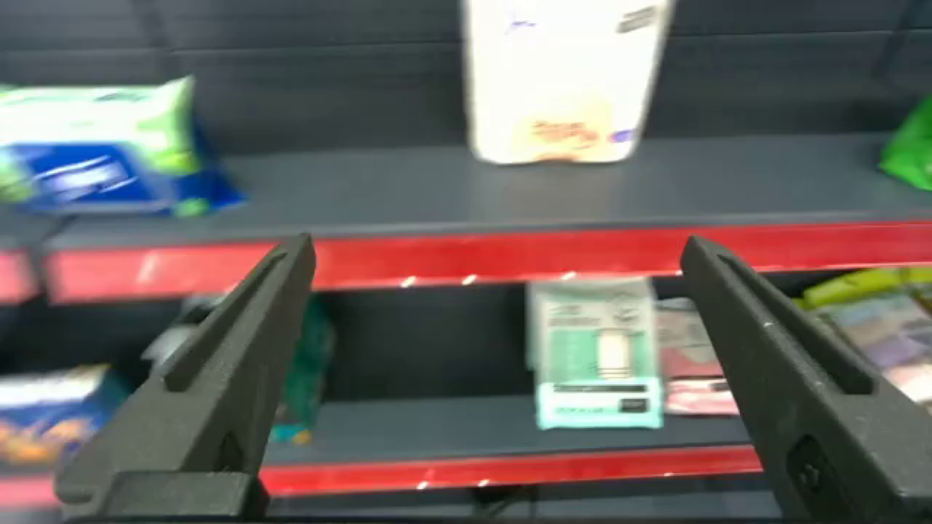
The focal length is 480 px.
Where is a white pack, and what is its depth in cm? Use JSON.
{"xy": [565, 76], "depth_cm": 39.6}
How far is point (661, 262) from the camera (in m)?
0.383
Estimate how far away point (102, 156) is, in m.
0.370
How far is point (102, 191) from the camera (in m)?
0.394
